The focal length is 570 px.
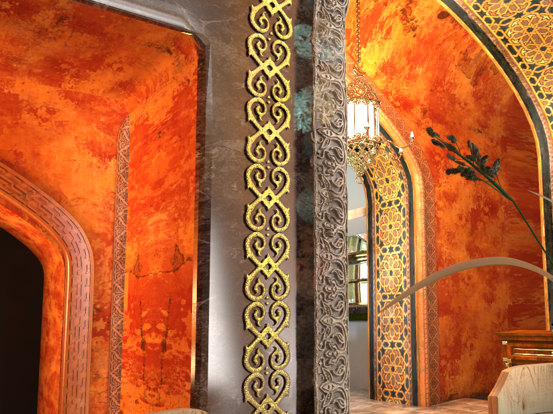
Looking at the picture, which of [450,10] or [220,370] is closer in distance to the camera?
[220,370]

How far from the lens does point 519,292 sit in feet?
28.5

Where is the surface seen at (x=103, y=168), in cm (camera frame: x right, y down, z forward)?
(-157, -35, 590)

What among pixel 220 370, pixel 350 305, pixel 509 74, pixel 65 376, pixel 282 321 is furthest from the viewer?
pixel 350 305

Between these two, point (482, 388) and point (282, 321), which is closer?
point (282, 321)

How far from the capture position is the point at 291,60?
3189mm

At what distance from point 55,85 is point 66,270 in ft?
7.73

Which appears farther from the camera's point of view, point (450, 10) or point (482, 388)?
point (482, 388)

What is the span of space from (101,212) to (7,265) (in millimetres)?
1096

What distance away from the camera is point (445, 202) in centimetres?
810

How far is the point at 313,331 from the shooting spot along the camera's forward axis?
300cm

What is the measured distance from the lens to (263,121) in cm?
303

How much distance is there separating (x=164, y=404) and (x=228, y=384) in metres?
0.42

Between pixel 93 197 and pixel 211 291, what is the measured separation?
3.36 m

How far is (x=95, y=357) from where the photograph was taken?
5601 millimetres

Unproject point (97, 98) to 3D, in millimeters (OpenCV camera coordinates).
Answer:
(-1637, -1009, 5975)

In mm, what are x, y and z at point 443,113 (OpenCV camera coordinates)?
(2441, -1421, 8331)

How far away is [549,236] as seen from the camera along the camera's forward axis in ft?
19.1

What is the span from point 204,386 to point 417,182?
5.72 meters

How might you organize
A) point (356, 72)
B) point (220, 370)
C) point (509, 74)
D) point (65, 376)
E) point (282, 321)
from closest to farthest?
1. point (220, 370)
2. point (282, 321)
3. point (65, 376)
4. point (509, 74)
5. point (356, 72)

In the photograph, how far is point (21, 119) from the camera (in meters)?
5.64

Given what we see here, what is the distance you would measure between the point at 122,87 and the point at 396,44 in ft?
16.0

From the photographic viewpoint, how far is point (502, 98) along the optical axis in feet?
29.1
